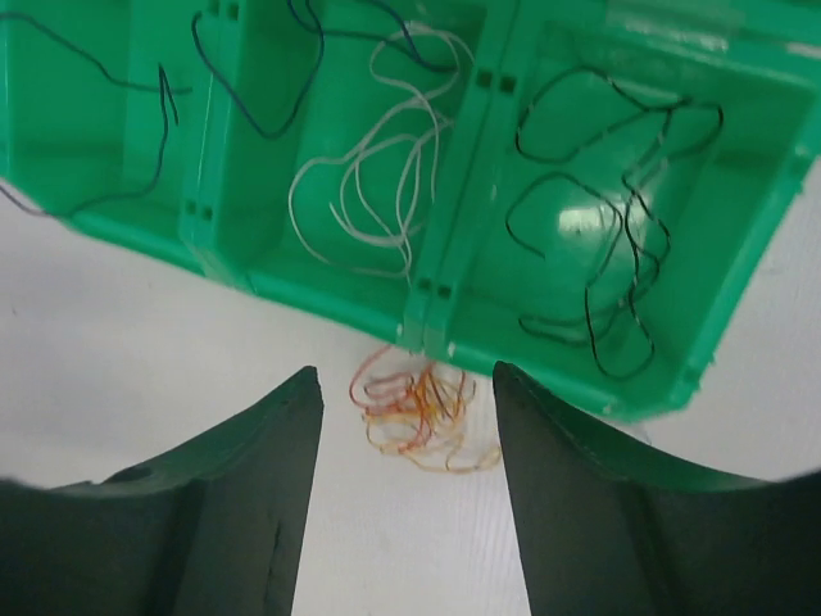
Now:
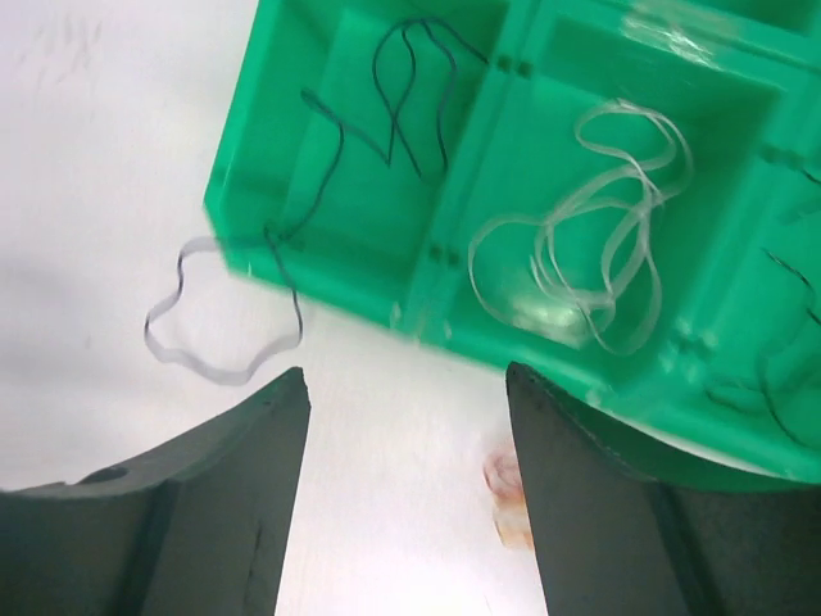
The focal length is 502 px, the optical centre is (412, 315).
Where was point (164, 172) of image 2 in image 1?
hidden
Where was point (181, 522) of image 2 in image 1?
on the gripper
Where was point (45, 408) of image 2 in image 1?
out of view
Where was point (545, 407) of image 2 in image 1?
on the gripper
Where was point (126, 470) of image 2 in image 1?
on the gripper
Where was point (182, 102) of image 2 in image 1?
hidden
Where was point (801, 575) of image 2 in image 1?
on the gripper
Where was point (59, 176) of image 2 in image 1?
out of view
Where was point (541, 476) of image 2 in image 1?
on the gripper
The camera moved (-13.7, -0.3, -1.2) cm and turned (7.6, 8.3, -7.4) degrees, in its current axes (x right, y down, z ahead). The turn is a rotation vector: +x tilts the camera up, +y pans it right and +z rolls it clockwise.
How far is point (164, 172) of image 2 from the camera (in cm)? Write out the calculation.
In image 1: hidden, so can't triangulate
Estimated depth ≈ 32.9 cm
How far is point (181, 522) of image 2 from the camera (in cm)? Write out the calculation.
In image 1: it moves with the camera, so can't triangulate
Estimated depth ≈ 6.7 cm
